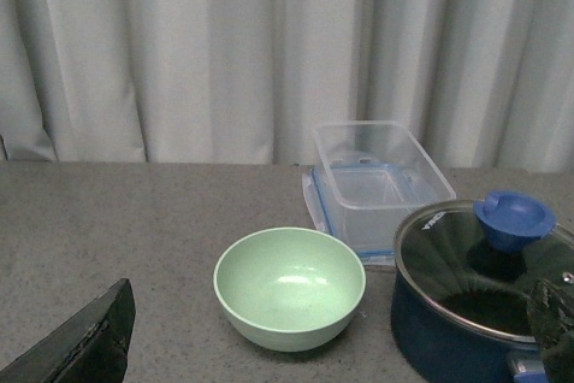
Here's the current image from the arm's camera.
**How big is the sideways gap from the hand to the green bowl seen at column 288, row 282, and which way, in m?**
0.003 m to the left

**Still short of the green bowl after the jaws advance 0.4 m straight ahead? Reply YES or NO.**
NO

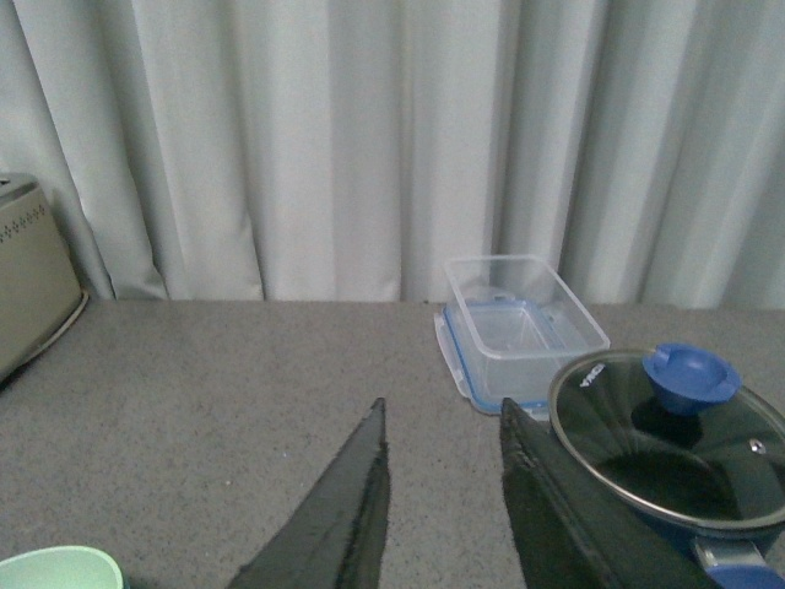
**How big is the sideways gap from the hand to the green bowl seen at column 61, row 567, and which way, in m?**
0.212 m to the left

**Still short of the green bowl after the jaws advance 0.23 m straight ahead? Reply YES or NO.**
NO

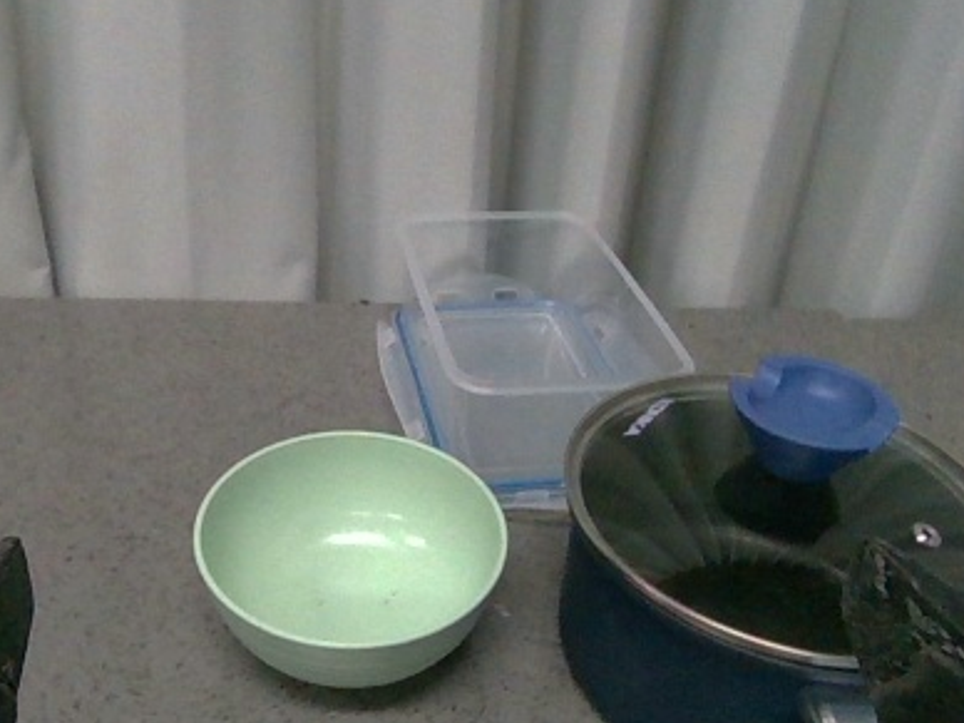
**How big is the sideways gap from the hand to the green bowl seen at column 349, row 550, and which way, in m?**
0.003 m to the left

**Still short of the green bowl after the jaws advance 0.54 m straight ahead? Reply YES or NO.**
NO

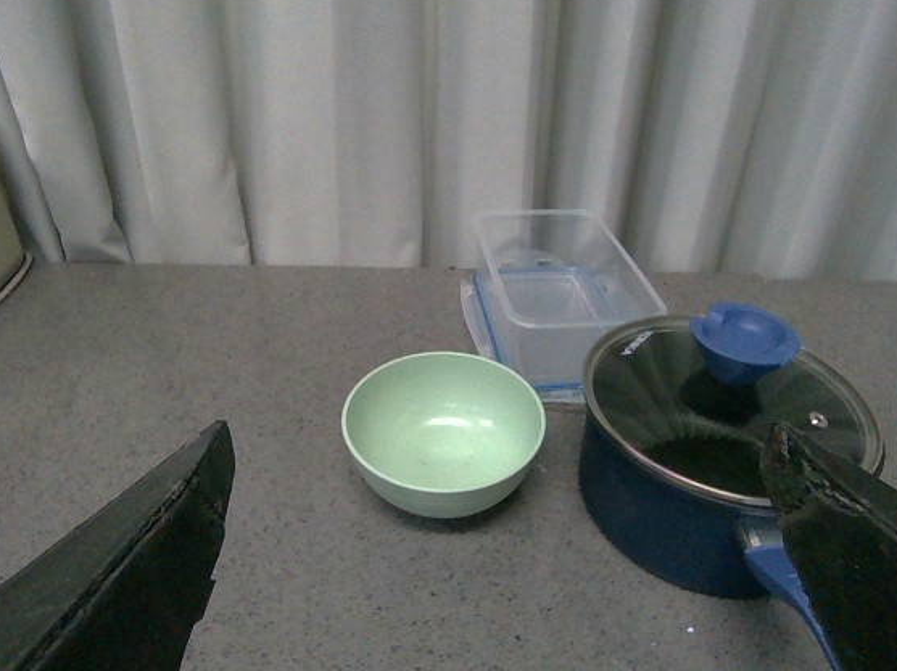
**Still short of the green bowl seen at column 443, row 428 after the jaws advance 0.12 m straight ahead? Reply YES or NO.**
YES

